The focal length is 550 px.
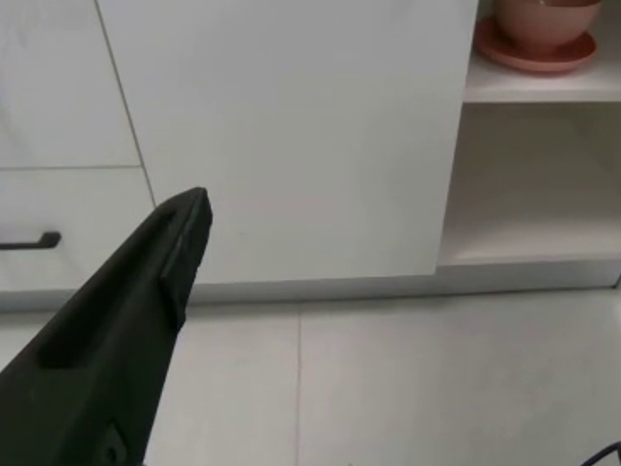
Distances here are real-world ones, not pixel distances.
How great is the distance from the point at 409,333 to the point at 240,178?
369 mm

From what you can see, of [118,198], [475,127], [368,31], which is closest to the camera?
[368,31]

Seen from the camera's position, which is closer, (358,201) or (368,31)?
(368,31)

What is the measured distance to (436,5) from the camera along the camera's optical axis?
56.7cm

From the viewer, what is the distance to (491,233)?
850 mm

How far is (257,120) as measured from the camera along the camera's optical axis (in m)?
0.65

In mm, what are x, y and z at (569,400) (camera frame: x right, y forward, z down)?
(380, 763, 248)

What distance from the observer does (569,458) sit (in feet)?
2.30

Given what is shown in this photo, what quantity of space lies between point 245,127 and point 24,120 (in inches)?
9.54

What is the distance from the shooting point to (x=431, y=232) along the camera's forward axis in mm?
764

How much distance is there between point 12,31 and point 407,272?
55.6 centimetres

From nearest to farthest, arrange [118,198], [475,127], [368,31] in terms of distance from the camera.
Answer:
[368,31], [118,198], [475,127]

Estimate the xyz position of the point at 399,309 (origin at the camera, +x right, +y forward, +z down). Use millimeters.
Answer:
(148, 898, 127)

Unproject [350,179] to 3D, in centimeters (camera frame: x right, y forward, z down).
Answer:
(5.3, 70.7, -6.7)

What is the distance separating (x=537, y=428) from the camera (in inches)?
29.03

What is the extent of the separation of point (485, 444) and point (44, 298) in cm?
68.7

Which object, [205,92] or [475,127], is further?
[475,127]

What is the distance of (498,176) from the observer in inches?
37.07

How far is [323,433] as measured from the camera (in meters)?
0.76

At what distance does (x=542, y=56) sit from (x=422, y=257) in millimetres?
318

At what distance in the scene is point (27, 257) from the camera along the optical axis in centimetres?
79.3

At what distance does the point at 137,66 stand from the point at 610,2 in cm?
72.1
